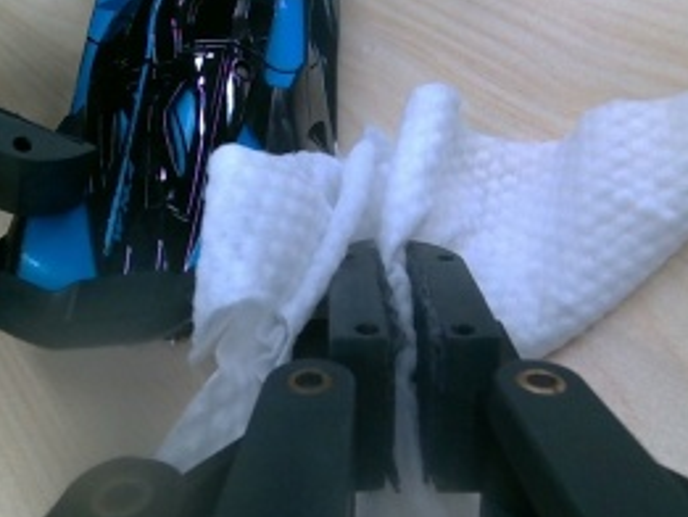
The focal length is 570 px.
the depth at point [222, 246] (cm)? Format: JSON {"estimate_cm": 8.3}
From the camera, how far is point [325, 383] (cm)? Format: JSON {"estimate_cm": 6.7}
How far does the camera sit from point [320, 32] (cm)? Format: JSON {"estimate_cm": 14.2}
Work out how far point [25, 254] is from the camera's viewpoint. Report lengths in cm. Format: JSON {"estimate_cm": 10.7}
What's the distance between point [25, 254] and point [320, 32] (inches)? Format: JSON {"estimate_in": 3.3}
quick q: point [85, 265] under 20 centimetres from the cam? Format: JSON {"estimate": true}
